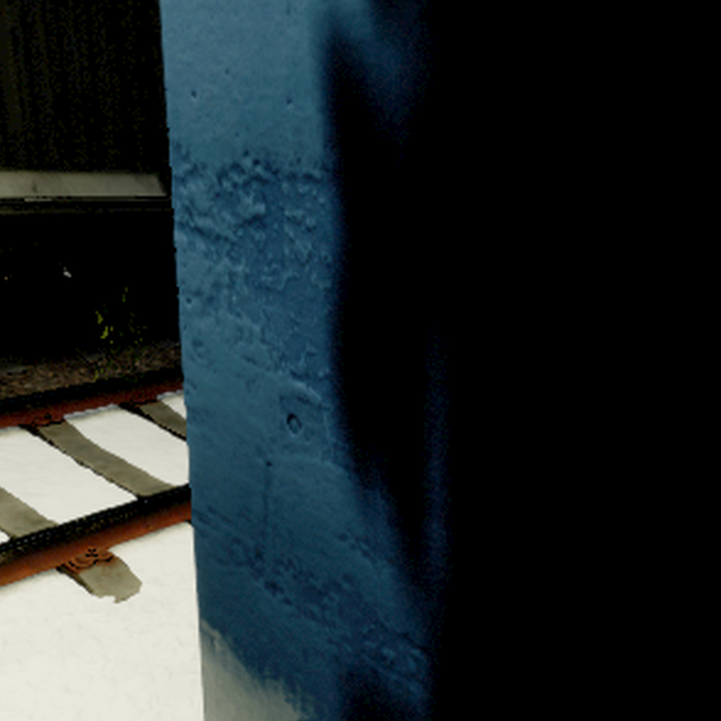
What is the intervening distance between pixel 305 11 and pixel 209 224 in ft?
1.71

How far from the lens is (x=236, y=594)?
2088mm

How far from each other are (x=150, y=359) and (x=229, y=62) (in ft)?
24.0

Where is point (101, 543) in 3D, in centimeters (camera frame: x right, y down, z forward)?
(-139, 105, 466)

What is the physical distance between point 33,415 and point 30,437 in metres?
0.20

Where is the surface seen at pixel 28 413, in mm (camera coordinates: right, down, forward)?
(-2403, 454, 6504)

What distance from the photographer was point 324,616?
183 cm

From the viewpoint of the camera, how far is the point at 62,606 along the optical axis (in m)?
4.25

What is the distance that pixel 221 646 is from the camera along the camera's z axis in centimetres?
220

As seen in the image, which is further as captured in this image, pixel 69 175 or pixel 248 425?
pixel 69 175

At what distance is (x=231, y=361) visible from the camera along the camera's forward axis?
74.8 inches

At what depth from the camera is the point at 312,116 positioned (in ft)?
5.12

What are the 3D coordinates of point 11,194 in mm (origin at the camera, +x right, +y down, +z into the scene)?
(-2977, -1396, 7940)

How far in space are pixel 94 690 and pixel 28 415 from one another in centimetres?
323

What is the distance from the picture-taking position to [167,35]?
184 centimetres

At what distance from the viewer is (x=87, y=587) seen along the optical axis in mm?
4364

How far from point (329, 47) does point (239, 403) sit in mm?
809

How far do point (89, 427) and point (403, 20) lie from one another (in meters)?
5.78

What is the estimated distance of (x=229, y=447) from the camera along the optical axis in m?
1.98
